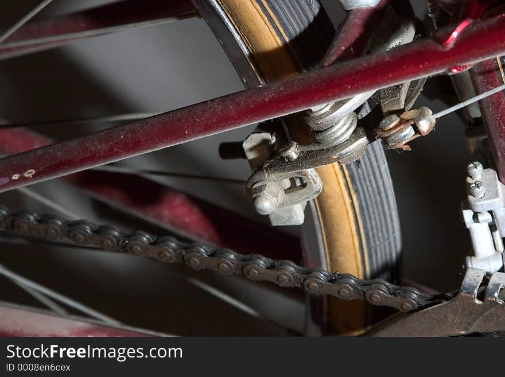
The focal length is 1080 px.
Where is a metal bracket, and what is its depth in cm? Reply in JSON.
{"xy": [296, 171], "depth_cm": 42.0}
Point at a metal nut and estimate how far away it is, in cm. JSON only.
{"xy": [267, 197], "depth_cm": 42.1}
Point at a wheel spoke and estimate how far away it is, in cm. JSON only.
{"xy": [164, 174], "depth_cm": 51.4}
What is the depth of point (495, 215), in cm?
42.1
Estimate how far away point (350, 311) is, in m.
0.480
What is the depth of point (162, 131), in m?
0.405
